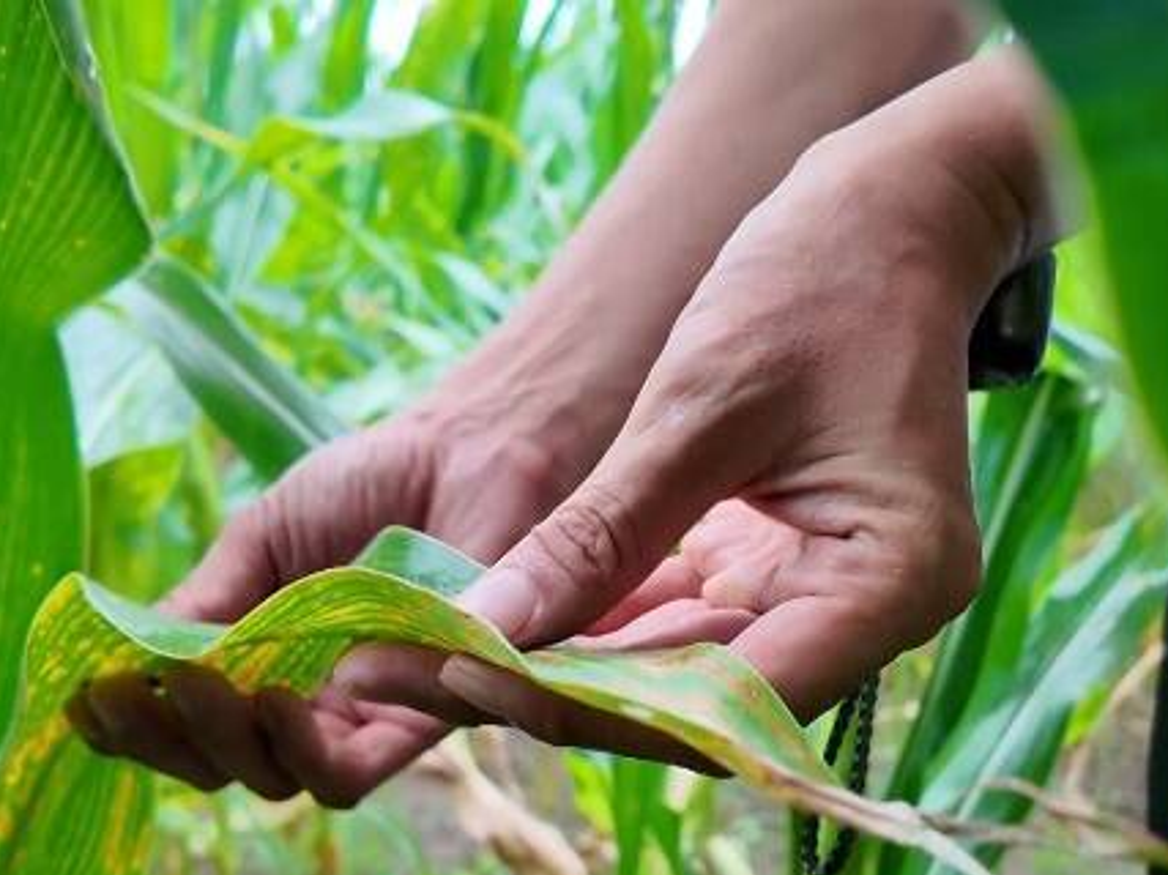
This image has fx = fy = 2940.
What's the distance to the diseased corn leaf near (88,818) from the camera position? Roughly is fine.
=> about 76 centimeters
